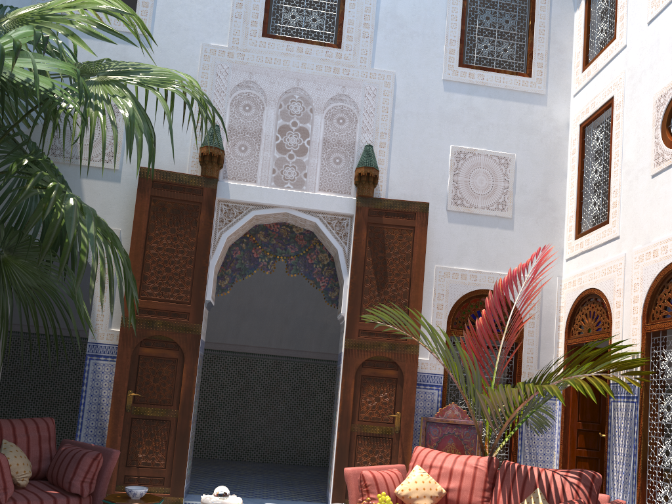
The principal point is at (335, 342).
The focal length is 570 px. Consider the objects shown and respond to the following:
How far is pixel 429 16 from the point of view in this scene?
4811 millimetres

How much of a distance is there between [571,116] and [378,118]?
166cm

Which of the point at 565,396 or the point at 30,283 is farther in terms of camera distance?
the point at 565,396

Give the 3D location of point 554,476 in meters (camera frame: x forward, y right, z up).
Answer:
(2.98, 1.14, -0.70)

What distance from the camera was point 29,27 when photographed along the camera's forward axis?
2354mm

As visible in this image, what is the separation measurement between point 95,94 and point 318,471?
15.4 ft

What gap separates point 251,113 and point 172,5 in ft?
3.48

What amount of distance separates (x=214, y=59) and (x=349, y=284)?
208 cm

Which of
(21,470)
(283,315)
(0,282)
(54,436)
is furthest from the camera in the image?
(283,315)

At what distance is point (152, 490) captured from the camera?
13.6 ft

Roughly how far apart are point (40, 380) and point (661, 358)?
21.0 feet

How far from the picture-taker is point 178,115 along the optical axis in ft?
14.7

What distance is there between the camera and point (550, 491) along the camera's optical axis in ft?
9.64

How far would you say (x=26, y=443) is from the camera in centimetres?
318

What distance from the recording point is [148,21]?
14.8ft

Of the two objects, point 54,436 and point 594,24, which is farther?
point 594,24

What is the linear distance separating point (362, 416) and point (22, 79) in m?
2.97

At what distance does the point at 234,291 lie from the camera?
717cm

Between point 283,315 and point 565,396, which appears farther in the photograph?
point 283,315

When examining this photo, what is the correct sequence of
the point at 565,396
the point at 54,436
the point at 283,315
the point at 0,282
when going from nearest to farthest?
the point at 54,436, the point at 0,282, the point at 565,396, the point at 283,315

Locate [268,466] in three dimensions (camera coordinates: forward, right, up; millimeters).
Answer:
(6724, -787, -1444)

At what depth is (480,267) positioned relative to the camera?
15.3 feet

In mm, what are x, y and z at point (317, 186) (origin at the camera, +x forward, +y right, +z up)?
(4560, -143, 1238)
